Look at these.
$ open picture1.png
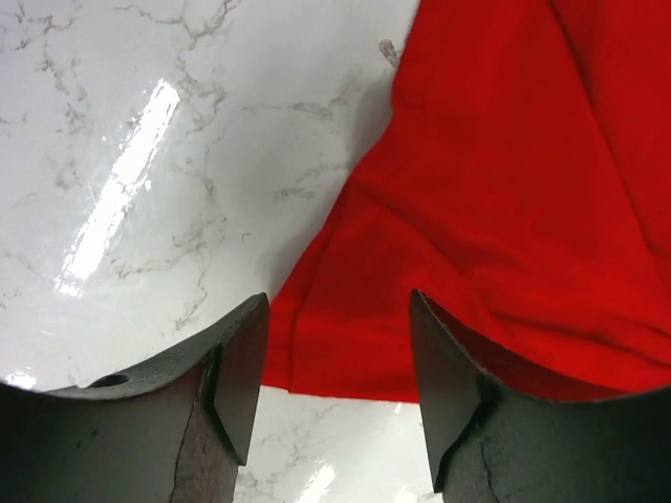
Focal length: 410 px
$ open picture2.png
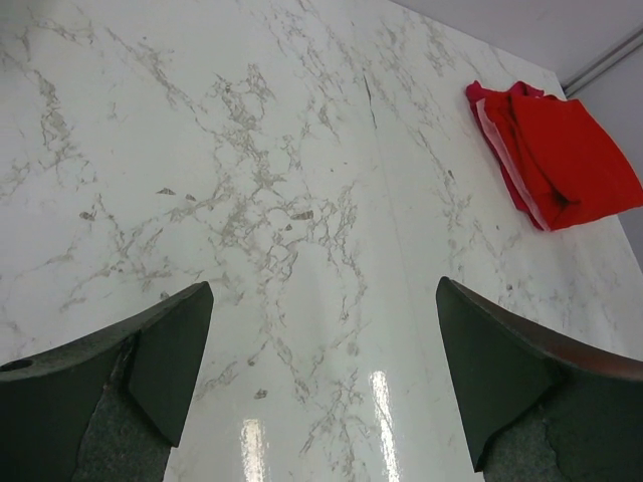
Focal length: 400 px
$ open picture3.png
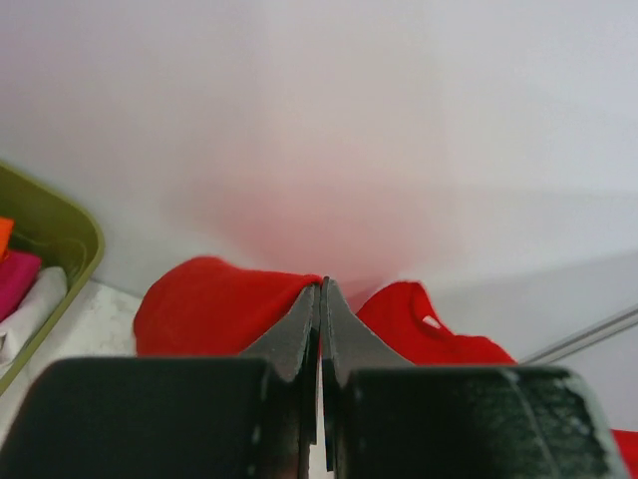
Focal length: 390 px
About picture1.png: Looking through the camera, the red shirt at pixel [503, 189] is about 189 mm away.
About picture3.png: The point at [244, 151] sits 508 mm from the camera.
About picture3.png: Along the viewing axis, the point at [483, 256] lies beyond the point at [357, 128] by 178 mm.
